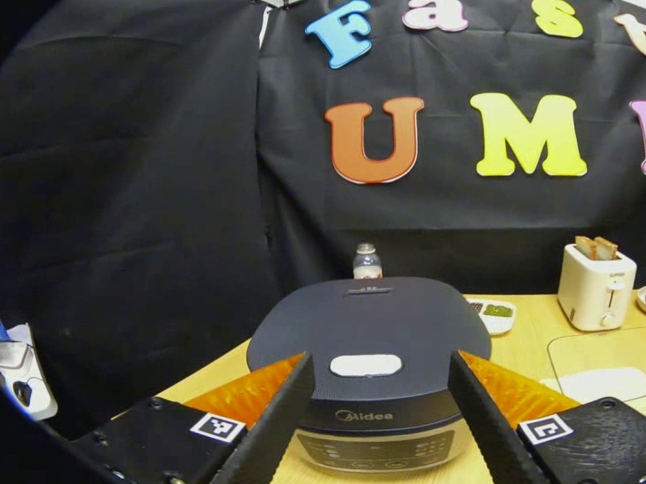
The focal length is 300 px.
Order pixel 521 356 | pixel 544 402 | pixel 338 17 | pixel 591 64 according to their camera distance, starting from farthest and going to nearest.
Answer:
pixel 338 17
pixel 591 64
pixel 521 356
pixel 544 402

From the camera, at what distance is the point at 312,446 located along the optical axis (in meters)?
0.170

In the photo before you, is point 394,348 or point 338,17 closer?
point 394,348

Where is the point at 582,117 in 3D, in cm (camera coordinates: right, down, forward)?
(74.2, -43.4, 51.9)

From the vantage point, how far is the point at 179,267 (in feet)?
2.658

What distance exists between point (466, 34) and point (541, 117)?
406 mm

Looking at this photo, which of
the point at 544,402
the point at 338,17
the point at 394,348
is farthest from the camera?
the point at 338,17

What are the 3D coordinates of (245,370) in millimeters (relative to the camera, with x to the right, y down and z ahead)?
(-152, 256, 463)

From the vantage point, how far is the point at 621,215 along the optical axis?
507mm

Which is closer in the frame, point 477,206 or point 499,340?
point 499,340

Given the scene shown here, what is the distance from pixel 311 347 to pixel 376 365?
56mm

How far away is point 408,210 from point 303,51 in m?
0.794

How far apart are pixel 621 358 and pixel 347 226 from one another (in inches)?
32.42

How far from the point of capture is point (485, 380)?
0.326ft

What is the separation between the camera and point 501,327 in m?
0.469

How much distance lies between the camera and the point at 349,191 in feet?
2.899

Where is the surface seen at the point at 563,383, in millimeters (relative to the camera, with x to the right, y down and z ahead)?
(326, 246, 260)

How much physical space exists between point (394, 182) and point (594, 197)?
0.624 meters

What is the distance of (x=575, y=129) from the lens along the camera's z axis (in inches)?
21.40

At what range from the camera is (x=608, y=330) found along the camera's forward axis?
338mm

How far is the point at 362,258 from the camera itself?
609 millimetres

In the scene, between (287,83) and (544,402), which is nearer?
(544,402)

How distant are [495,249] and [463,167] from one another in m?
0.288
